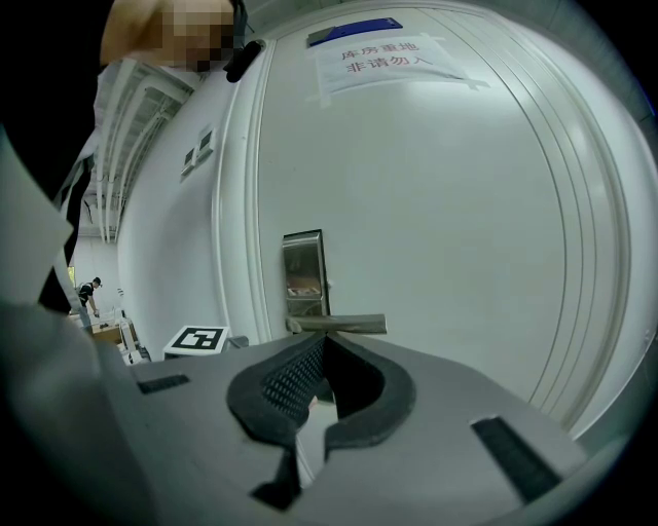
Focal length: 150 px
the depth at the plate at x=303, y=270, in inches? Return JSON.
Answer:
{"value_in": 9.5}
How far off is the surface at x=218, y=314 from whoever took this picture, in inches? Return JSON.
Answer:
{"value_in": 12.7}
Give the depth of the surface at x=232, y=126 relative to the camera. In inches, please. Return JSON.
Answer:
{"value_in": 11.0}
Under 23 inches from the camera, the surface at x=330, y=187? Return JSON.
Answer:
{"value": true}
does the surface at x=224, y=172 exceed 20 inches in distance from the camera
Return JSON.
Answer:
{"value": false}
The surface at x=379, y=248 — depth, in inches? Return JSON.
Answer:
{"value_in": 8.4}
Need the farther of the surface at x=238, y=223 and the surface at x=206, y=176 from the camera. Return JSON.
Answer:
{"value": "surface at x=206, y=176"}
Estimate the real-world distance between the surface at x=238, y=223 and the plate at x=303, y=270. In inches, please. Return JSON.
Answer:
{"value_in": 6.7}
